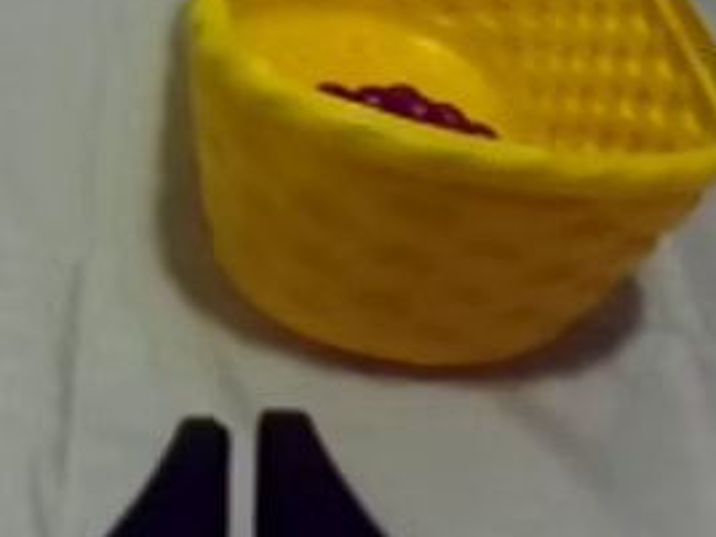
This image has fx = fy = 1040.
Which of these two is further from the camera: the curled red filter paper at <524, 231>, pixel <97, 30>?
Not visible
Tell me the distance from the viewpoint to pixel <68, 287>.
13.4 in
Distance from camera to pixel <658, 329>: does it exceed 30 in? (Y/N)
N
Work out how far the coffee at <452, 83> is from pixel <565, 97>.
Not in frame
Locate the basket and estimate the distance from the camera (inches).
<428, 252>, 11.8 in
